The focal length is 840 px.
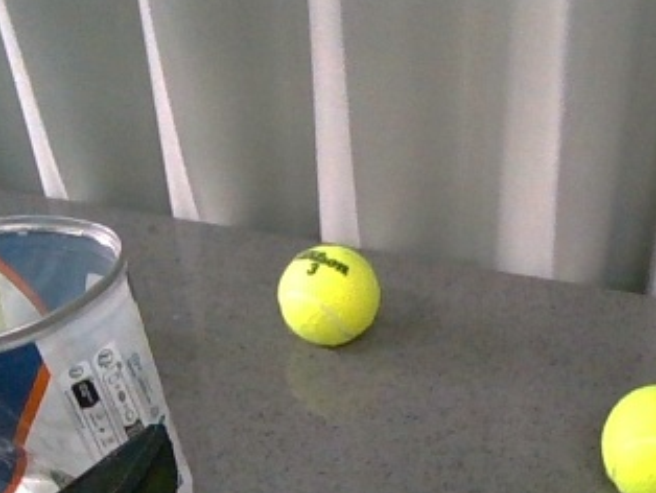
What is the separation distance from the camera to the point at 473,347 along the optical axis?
57.8 cm

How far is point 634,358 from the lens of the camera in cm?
55.7

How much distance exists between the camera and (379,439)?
0.50 meters

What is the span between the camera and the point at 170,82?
0.67 meters

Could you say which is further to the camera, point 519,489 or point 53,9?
point 53,9

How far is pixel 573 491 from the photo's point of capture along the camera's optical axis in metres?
0.45

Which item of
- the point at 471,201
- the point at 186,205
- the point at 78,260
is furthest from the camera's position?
the point at 186,205

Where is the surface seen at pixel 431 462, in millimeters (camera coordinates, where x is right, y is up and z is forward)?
(61, -127, 482)

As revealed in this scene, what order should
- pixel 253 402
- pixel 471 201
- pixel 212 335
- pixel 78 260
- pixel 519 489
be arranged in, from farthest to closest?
1. pixel 471 201
2. pixel 212 335
3. pixel 253 402
4. pixel 519 489
5. pixel 78 260

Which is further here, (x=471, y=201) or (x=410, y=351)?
(x=471, y=201)

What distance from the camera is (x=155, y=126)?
2.422ft

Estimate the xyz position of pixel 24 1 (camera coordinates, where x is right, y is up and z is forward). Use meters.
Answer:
(-0.235, 0.192, 0.692)

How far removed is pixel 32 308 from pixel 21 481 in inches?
2.26

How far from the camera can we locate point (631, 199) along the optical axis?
2.032ft

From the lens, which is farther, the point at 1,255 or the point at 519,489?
the point at 519,489

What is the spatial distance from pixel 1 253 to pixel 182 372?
0.29m

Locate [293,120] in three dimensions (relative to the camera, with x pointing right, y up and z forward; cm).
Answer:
(-2.6, 10.3, 69.4)

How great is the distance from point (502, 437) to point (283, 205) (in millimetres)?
327

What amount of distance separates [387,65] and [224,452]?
0.29 meters

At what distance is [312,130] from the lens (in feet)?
2.26

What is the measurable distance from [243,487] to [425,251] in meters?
0.29

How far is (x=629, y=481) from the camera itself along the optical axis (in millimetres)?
423

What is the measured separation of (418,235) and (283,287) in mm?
162
